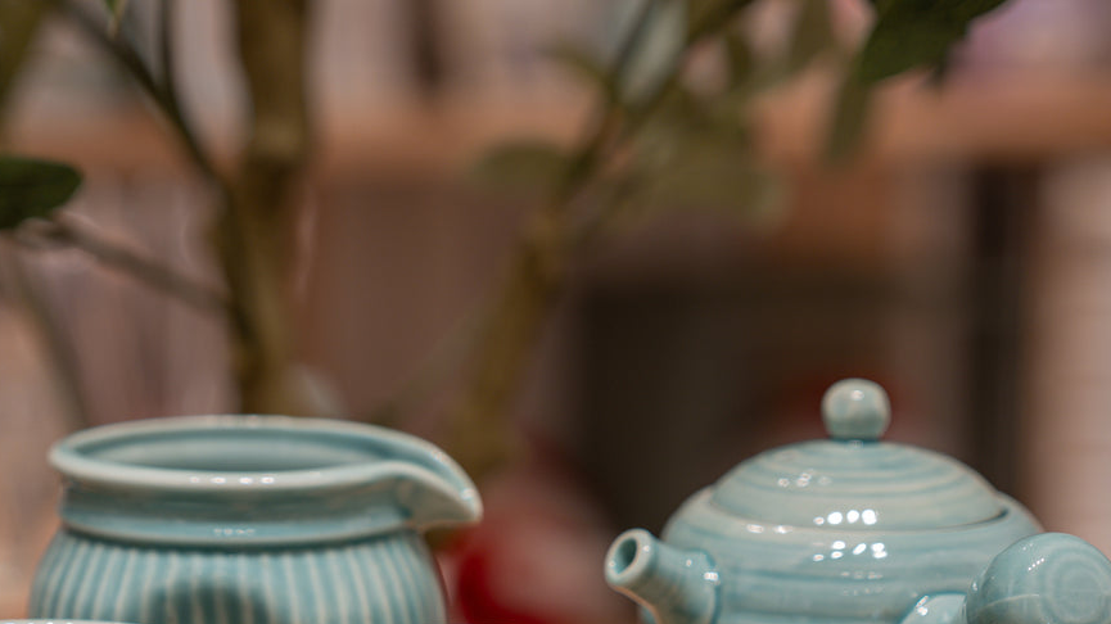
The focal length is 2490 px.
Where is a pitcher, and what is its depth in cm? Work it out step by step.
Pixel: (251, 556)
Endpoints: (43, 560), (475, 519)
Span in the image = √((475 - 43)² + (560 - 519)²) = 434 px
Real span ≈ 10.8 cm
Distance = focal length · real span / span in the image = 2490 · 10.8 / 434 = 62.0 cm
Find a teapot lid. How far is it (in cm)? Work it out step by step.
Pixel: (856, 474)
Endpoints: (726, 474), (1003, 500)
Span in the image = √((1003 - 726)² + (500 - 474)²) = 278 px
Real span ≈ 7.0 cm
Distance = focal length · real span / span in the image = 2490 · 7.0 / 278 = 62.7 cm
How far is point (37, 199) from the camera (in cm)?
61.2
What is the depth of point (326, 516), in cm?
62.3
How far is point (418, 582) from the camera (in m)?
0.638
